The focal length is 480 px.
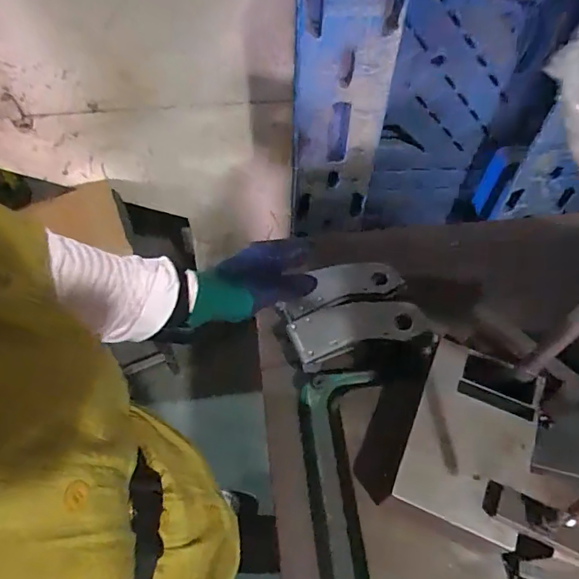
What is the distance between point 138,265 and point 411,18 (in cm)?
62.5

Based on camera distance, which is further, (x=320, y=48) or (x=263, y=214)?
(x=263, y=214)

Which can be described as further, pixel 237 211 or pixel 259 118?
pixel 237 211

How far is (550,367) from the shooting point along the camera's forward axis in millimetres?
523

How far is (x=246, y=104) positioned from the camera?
962 mm

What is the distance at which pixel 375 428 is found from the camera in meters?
0.58

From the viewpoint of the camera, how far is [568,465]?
520 mm

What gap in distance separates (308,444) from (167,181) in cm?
72.0

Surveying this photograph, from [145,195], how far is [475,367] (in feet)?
2.81

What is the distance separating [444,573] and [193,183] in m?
0.89

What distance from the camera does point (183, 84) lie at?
0.93 metres

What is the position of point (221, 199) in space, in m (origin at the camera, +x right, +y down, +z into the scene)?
(-0.165, -0.219, 1.173)

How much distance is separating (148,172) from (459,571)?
3.024 feet

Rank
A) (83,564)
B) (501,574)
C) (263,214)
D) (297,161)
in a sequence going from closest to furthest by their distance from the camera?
(83,564), (501,574), (297,161), (263,214)

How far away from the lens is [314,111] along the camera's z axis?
0.80m

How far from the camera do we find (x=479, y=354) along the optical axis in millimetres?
540

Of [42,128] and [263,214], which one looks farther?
[263,214]

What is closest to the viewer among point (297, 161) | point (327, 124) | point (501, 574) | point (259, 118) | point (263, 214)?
point (501, 574)

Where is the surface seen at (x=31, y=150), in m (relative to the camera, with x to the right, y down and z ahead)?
(-0.516, -0.277, 0.969)

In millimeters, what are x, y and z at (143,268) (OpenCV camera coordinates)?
(-153, -22, 507)

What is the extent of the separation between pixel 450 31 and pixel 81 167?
76.4 centimetres

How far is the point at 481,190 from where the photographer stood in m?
1.07

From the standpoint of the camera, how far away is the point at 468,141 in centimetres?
99.0
